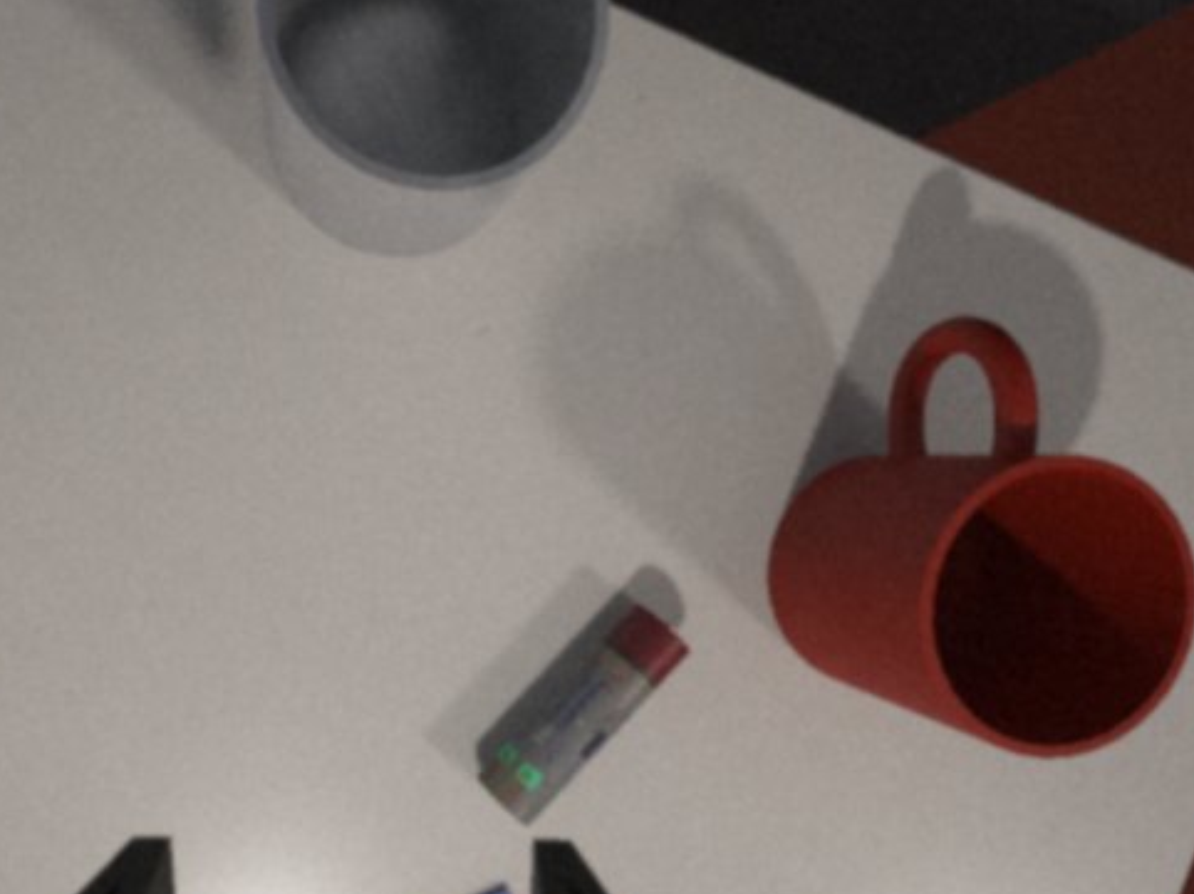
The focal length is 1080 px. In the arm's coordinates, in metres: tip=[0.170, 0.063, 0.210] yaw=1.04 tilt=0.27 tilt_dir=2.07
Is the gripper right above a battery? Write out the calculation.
Battery: at (583, 714)
Spot straight below the gripper: (313, 639)
Offset right in the image ≈ 0.075 m
Offset up in the image ≈ -0.020 m
Image right, in the arm's axes = (cos(yaw), sin(yaw)) = (cos(1.04), sin(1.04)) = (0.506, 0.862)
Image up, in the arm's axes = (-sin(yaw), cos(yaw)) = (-0.862, 0.506)
Move = offset right · image right + offset up · image up = 0.075 · (0.506, 0.862) + (-0.020) · (-0.862, 0.506) = (0.055, 0.055) m
Goal = tip + move = (0.170, 0.063) + (0.055, 0.055) = (0.225, 0.118) m
Length of the move = √(0.055² + 0.055²) = 0.078 m
Lined up (within 0.02 m)? 0.078 ≥ 0.02, so no
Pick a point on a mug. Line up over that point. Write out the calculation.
Mug: at (422, 78)
Spot straight below the gripper: (313, 639)
Offset right in the image ≈ 0.030 m
Offset up in the image ≈ 0.159 m
Image right, in the arm's axes = (cos(yaw), sin(yaw)) = (cos(1.04), sin(1.04)) = (0.506, 0.862)
Image up, in the arm's axes = (-sin(yaw), cos(yaw)) = (-0.862, 0.506)
Move = offset right · image right + offset up · image up = 0.030 · (0.506, 0.862) + 0.159 · (-0.862, 0.506) = (-0.122, 0.106) m
Goal = tip + move = (0.170, 0.063) + (-0.122, 0.106) = (0.048, 0.169) m
Length of the move = √((-0.122)² + 0.106²) = 0.162 m
Lined up before moving (within 0.02 m)? 0.162 ≥ 0.02, so no
